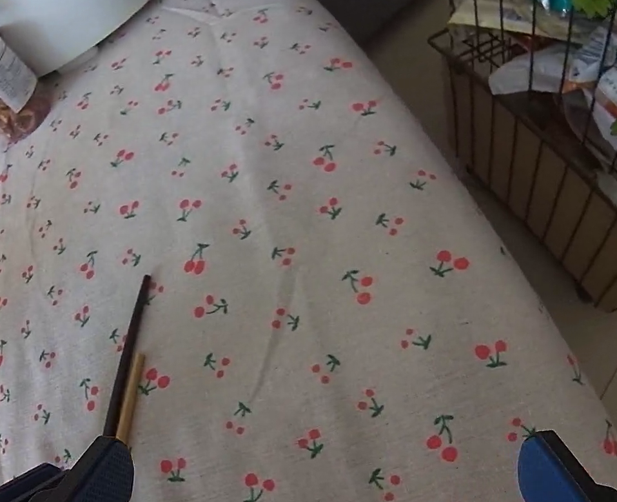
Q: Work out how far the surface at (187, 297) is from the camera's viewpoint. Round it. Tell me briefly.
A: 24 cm or so.
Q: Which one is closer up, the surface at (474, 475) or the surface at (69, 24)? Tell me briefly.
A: The surface at (474, 475) is nearer the lens.
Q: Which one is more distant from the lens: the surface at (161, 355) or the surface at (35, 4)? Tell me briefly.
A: Farther: the surface at (35, 4)
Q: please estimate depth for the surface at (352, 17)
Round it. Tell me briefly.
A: 66 cm or so.
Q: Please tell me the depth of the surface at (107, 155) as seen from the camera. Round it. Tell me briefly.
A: That's 31 cm.
